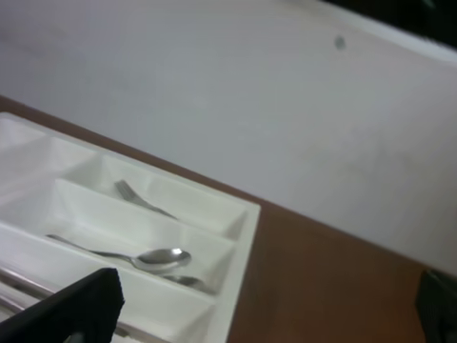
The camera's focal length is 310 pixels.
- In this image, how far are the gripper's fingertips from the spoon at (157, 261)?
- Looks like 11.6 in.
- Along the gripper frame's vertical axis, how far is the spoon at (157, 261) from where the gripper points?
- You'd move 6.7 in down.
